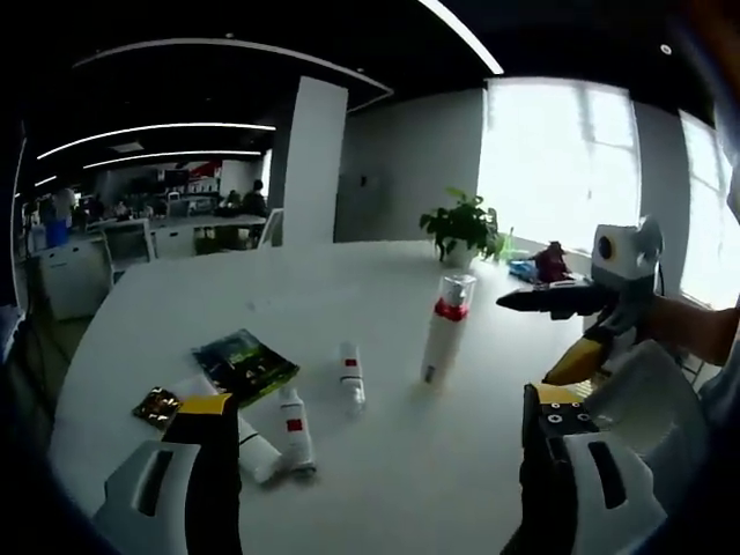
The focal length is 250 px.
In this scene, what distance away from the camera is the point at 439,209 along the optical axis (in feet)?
3.347

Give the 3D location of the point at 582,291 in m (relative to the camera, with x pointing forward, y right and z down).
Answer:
(0.193, 0.223, 0.017)

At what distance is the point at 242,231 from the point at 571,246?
15.363 ft

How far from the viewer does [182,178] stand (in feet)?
11.395

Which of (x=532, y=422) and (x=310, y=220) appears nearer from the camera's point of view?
(x=532, y=422)

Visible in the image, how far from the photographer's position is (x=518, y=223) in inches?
84.02

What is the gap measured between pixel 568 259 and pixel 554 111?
1.548 meters

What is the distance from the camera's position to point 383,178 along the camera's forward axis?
3.229 m

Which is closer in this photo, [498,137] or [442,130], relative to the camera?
[498,137]

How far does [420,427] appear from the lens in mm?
248

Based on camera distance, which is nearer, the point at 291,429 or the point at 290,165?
the point at 291,429

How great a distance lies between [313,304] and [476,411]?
0.409 meters

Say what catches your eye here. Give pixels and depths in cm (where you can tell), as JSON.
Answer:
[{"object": "small gold sachet", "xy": [156, 405]}, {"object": "potted plant", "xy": [463, 227], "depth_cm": 98.0}, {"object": "white table", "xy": [266, 295], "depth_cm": 56.3}, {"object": "green packet", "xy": [245, 364], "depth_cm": 30.9}, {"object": "white pump bottle", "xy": [445, 330], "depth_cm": 28.0}]

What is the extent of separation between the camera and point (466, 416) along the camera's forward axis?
0.865 ft

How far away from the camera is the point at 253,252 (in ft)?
3.166

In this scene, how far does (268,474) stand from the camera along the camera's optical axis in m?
0.148

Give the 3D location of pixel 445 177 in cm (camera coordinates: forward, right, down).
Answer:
(259.8, 82.1, -115.2)

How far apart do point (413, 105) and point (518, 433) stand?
3.564m
